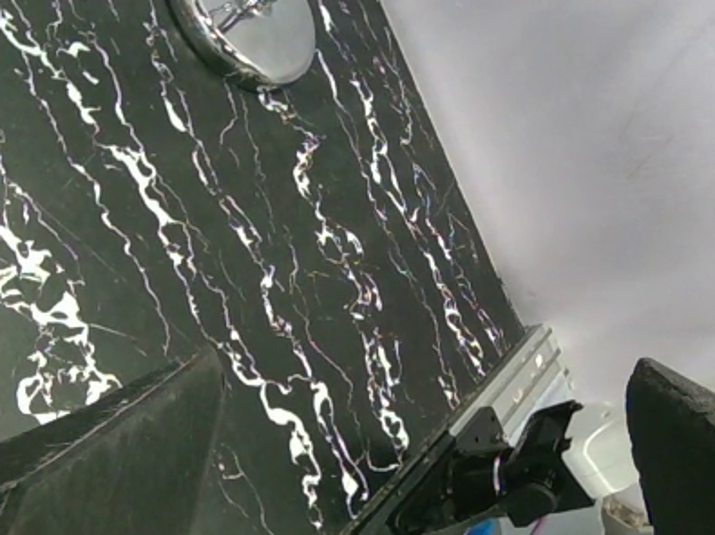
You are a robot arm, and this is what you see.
**Question:** depth check: the point at (104, 519) beyond the point at (565, 506)?
**Answer:** No

**Question:** Of the two, the point at (332, 463) and the point at (51, 149), which is closest to the camera?
**Answer:** The point at (51, 149)

**Question:** how far between the point at (104, 519) and the point at (332, 463)
Report lengths in centimeters.
**Answer:** 47.7 centimetres

**Question:** What's the distance from my viewpoint to the point at (429, 141)? Report lengths in centimeters.
**Answer:** 79.5 centimetres

**Question:** Along the viewing direction, how far away is the point at (87, 440)? Report lengths in centimeters.
**Answer:** 9.8 centimetres

